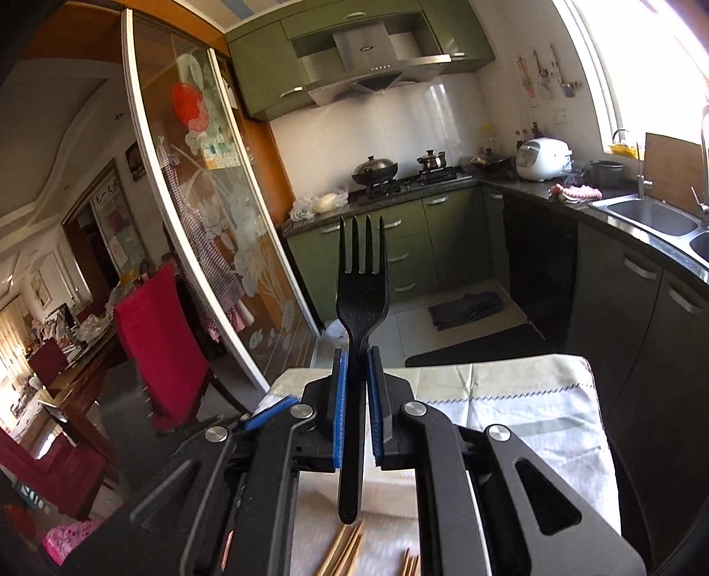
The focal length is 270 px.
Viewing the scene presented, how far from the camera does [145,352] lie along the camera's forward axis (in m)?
0.776

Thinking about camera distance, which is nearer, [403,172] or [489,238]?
[489,238]

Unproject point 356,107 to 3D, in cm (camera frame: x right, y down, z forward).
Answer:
(3.3, -139.7, 171.5)

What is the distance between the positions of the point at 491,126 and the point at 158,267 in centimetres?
341.5

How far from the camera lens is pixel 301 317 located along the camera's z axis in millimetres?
1702

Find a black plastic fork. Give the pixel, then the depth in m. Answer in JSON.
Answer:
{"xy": [361, 283], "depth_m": 0.143}

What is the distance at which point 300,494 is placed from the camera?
0.308m

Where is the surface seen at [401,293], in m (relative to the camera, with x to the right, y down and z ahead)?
(0.335, 0.009, 1.843)

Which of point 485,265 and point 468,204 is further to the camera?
point 485,265

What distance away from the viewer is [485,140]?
172.6 cm

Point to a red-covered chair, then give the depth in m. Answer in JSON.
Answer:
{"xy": [159, 336], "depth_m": 0.884}

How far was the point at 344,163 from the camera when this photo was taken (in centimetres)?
191.9

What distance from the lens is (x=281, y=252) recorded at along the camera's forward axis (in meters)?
1.614

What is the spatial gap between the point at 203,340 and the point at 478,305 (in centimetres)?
223.4

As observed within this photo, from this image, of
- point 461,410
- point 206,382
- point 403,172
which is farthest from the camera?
point 403,172

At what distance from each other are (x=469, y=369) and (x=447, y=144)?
1.956 meters

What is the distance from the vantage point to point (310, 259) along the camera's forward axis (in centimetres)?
172.9

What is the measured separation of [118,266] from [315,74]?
307.0 centimetres

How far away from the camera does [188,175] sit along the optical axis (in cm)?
84.2
